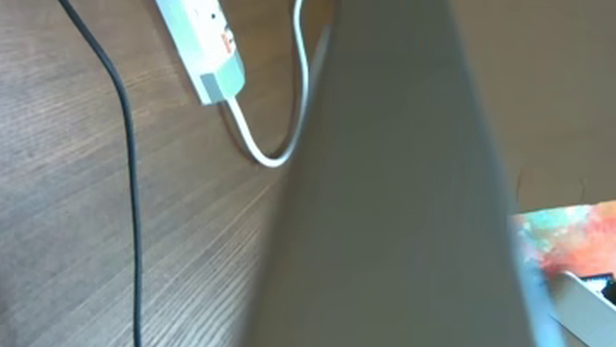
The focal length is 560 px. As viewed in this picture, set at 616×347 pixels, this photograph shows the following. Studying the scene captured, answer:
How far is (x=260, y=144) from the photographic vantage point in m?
0.59

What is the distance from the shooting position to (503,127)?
86.4 cm

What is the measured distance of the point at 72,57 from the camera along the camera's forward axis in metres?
0.39

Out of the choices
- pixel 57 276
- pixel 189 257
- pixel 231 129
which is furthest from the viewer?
pixel 231 129

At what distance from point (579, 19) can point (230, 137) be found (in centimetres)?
55.8

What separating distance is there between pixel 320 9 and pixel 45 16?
1.524ft

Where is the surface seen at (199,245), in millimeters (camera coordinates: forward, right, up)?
(484, -87, -59)

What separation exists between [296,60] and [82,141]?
0.35 meters

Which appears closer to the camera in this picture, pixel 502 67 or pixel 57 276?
pixel 57 276

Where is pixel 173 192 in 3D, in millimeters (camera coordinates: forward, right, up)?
(461, -103, -14)

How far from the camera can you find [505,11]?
79.2 cm

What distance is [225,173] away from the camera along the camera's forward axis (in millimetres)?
527

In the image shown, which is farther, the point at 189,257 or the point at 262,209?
the point at 262,209

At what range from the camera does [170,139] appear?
1.520 feet

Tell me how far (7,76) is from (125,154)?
9.7cm

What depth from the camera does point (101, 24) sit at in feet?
1.35

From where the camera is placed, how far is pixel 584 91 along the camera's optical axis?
800 mm

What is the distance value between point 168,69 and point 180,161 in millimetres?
76

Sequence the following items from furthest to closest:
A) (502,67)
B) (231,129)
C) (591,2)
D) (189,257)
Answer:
(502,67), (591,2), (231,129), (189,257)

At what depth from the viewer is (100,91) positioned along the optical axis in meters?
0.40

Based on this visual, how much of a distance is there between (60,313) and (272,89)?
33.5 centimetres

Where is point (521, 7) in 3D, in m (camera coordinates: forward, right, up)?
(0.784, 0.319, 0.249)
